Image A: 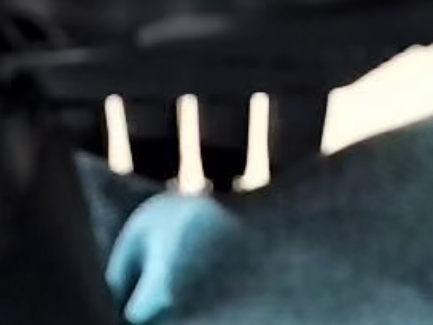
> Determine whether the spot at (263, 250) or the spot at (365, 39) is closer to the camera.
the spot at (365, 39)
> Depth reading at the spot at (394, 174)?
9.7 centimetres
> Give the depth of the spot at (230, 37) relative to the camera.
6.3 centimetres
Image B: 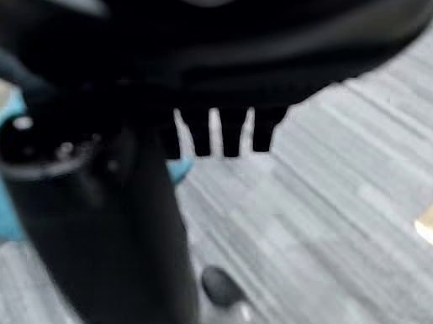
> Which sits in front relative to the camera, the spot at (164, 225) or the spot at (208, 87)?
the spot at (208, 87)
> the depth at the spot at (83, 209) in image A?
8.4 centimetres
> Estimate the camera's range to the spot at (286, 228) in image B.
63.1 centimetres
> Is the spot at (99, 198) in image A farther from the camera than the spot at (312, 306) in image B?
no
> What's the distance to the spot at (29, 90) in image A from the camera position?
7.3 centimetres
